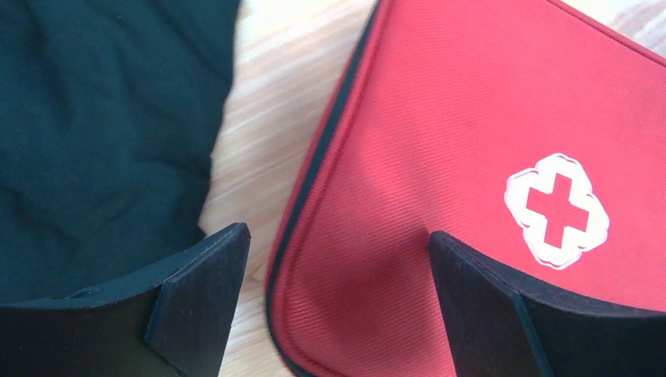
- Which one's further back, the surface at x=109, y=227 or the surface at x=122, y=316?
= surface at x=109, y=227
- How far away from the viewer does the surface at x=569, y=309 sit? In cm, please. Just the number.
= 6.2
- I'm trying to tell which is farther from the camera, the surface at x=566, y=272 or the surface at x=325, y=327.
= surface at x=566, y=272
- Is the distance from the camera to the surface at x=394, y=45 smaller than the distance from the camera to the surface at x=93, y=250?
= yes
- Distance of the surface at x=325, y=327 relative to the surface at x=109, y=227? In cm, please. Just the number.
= 14.2
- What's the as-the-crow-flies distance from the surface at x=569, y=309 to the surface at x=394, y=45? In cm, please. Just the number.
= 13.1
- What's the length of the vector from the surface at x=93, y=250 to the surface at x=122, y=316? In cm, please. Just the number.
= 15.8
